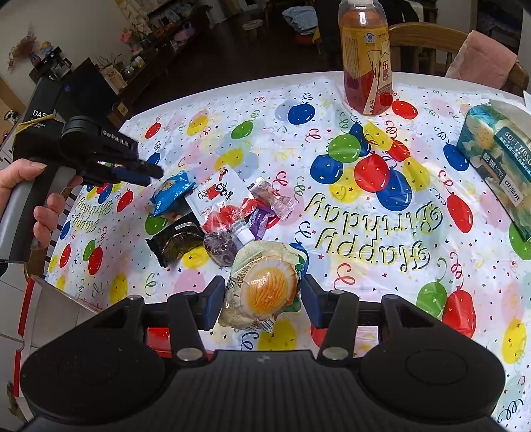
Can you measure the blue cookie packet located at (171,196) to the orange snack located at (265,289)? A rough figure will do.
approximately 22 centimetres
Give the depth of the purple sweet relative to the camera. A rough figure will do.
approximately 25 centimetres
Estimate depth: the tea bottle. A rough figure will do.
approximately 24 centimetres
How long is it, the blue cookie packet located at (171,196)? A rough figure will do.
approximately 6 centimetres
